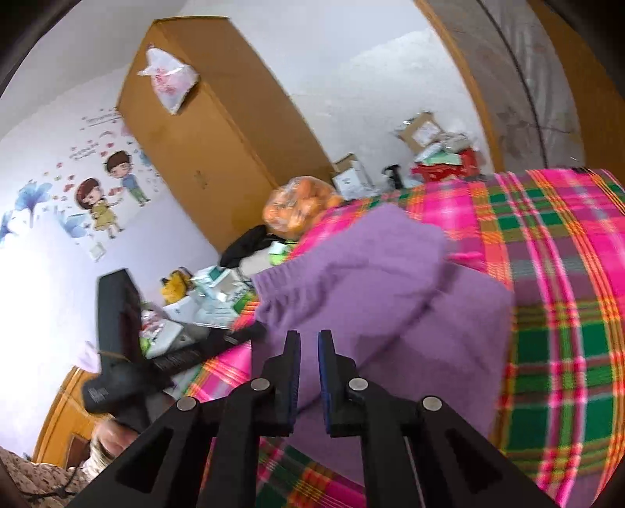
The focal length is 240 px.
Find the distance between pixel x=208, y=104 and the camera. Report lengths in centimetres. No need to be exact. 80 cm.
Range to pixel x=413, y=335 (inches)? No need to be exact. The camera is 7 in from pixel x=413, y=335.
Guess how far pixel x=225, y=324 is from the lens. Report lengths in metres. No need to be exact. Pixel x=225, y=324 sits about 0.73 m away.
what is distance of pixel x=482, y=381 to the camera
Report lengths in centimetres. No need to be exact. Approximately 13 cm.
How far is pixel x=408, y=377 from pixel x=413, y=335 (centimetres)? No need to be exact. Estimated: 3 cm.
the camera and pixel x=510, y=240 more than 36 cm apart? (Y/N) N
